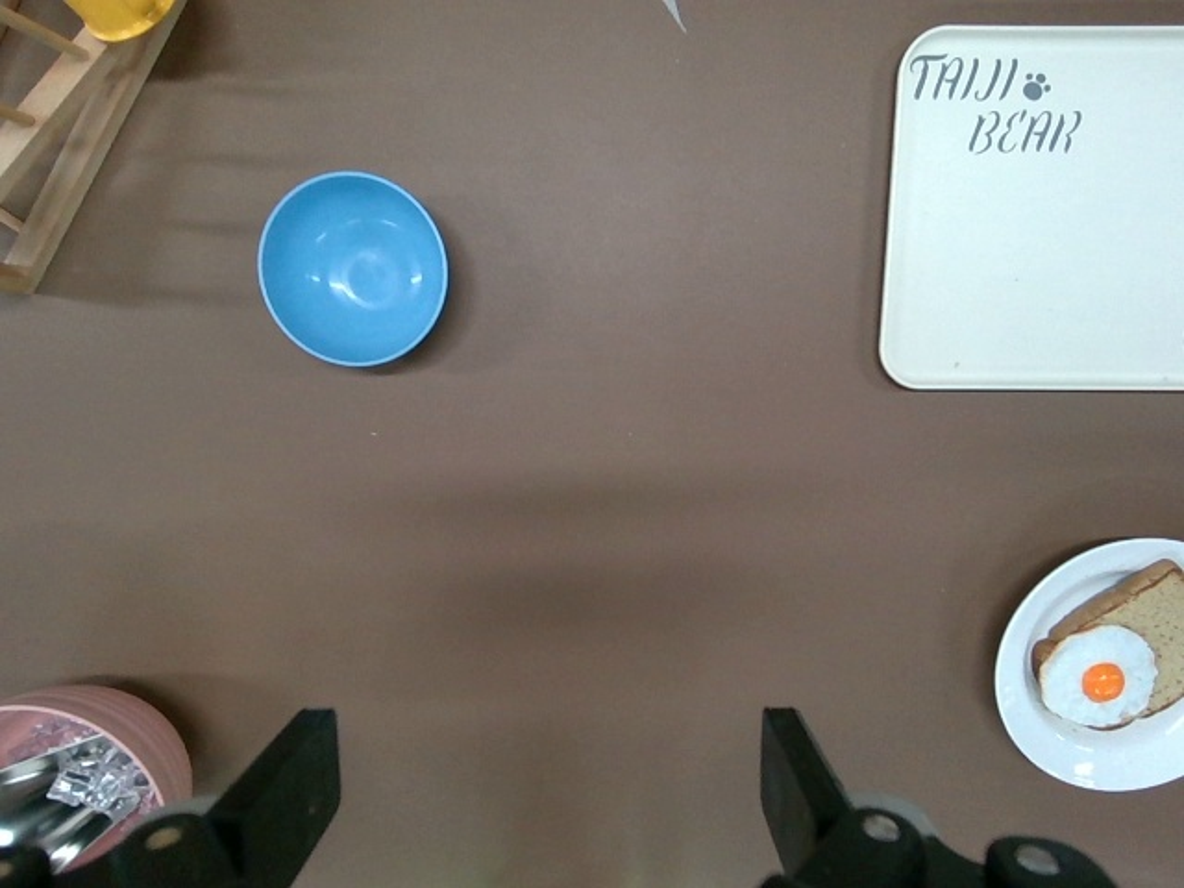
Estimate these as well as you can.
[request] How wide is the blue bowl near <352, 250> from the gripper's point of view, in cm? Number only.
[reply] 13.3
